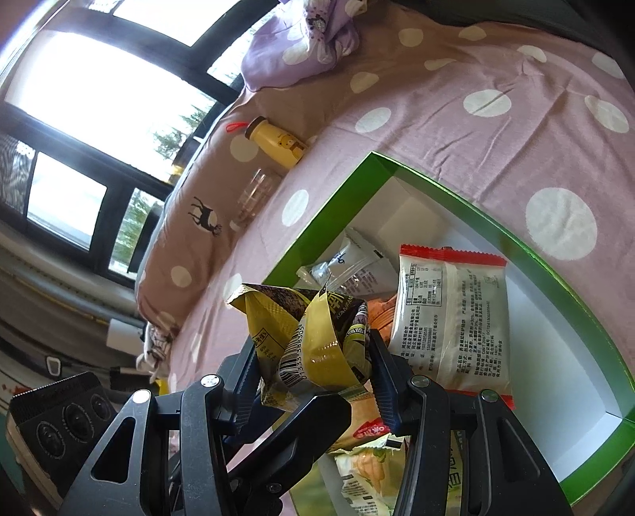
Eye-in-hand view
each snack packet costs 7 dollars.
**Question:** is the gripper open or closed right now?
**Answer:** partly closed, holding something

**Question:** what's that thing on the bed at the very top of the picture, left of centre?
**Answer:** it's a light purple bundle of fabric that looks like a small pillow or cushion.

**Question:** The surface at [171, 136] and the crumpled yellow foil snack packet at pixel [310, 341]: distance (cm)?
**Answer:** My estimate is 137.3 cm.

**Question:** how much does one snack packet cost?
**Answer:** one snack packet costs 7 dollars.

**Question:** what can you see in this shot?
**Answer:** snack packets, a green and white box, a yellow bottle, a clear container, polka dot bedding, a purple bundle, windows, gripper jaws

